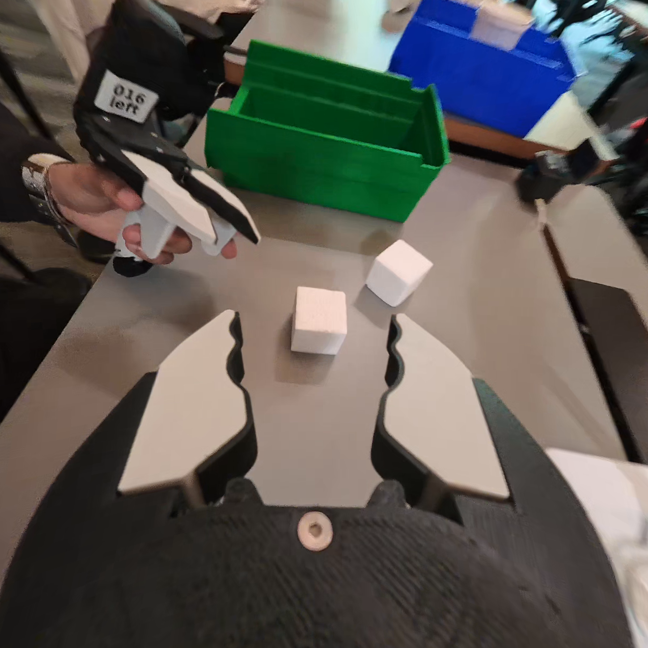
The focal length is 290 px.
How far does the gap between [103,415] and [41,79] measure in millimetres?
2481

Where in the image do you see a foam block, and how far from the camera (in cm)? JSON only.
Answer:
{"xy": [318, 318], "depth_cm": 27.1}

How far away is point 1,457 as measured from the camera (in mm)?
214

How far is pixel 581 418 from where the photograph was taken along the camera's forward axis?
0.325 metres

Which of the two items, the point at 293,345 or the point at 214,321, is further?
the point at 293,345

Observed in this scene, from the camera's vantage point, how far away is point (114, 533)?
2.00 inches

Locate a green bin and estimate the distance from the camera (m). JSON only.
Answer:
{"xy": [322, 170], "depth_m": 0.372}

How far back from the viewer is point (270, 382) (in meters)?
0.282

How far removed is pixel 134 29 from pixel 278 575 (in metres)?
0.312

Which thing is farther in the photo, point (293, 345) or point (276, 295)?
point (276, 295)

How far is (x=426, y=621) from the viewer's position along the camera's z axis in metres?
0.041

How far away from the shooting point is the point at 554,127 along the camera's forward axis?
615 mm

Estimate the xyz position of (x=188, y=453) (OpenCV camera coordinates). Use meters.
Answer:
(-0.031, 0.030, 0.065)

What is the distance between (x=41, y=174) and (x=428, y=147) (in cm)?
44.3

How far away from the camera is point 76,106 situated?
0.754 feet

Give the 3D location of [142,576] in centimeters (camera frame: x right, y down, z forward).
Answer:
(-2.8, 3.9, 4.3)

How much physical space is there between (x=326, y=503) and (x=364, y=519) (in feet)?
0.722

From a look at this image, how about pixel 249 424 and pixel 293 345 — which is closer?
pixel 249 424

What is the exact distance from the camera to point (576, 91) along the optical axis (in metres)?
3.055
